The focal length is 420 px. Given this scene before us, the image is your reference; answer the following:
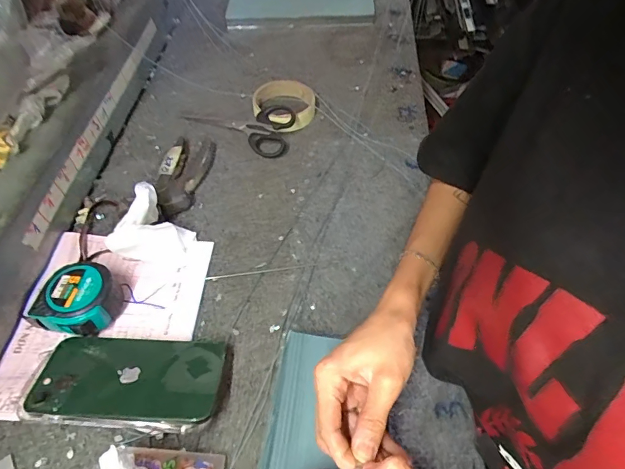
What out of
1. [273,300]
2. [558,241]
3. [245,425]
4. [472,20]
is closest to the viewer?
[558,241]

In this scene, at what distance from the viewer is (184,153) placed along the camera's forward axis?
0.547m

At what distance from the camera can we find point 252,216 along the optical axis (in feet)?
1.597

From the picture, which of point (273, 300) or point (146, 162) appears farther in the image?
point (146, 162)

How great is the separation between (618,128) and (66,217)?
50.3 cm

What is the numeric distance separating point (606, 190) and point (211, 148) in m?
0.455

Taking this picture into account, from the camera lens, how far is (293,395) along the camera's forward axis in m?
0.353

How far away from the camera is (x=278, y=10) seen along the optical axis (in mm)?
748

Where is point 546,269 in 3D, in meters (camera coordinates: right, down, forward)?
(0.117, 0.018, 0.210)

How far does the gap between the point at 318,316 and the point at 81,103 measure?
0.384 metres

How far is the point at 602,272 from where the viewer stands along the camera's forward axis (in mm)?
189

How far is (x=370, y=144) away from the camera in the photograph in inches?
21.85

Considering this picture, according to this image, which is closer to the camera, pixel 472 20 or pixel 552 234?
pixel 552 234

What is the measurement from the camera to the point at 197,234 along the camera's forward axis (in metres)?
0.462

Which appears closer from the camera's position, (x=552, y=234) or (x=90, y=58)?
(x=552, y=234)

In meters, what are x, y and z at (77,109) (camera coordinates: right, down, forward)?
(-0.280, -0.148, 0.500)

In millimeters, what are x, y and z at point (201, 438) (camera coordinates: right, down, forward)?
(-91, 166, 344)

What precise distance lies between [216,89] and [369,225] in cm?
31.9

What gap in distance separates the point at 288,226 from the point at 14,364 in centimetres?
28.4

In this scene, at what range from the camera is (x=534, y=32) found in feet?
0.836

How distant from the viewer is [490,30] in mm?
1677

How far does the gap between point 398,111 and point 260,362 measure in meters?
0.402

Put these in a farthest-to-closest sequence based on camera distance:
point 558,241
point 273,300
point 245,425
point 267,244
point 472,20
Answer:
point 472,20
point 267,244
point 273,300
point 245,425
point 558,241
